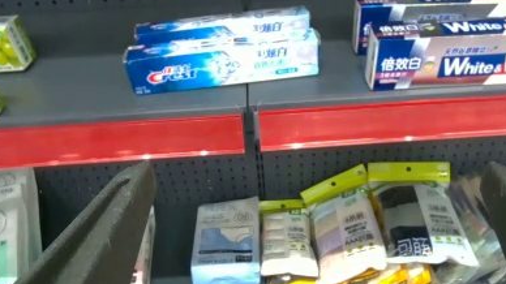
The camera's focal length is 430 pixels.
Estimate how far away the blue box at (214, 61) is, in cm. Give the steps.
Real size: about 19.3 cm
Opposite edges: (128, 71), (317, 50)
Size in pixels = sqrt((317 - 128)^2 + (71 - 50)^2) = 190 px
Distance = focal length * real size / size in pixels = 430 * 19.3 / 190 = 43.7 cm
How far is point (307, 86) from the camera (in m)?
0.450
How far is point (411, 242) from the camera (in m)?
0.715
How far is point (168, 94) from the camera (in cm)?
44.9
